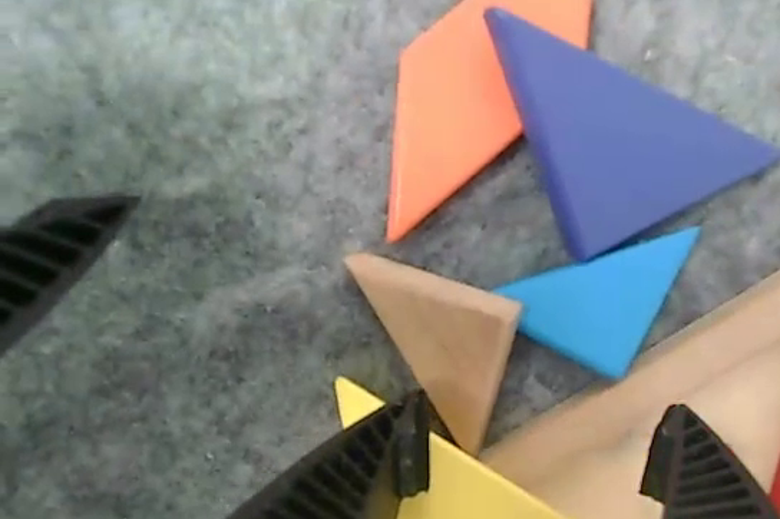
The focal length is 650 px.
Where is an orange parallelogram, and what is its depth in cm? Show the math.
Position in the image: (468, 103)
Opposite edges: (427, 29), (519, 137)
Size in the image = √((519 - 427)² + (137 - 29)²) = 142 px
Physical size ≈ 2.8 cm
Depth = focal length · physical size / size in the image = 650 · 2.8 / 142 = 12.8 cm
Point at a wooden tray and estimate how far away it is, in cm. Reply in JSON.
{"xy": [719, 364], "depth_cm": 13.8}
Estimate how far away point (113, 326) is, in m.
0.13
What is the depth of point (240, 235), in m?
0.13
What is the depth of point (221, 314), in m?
0.13
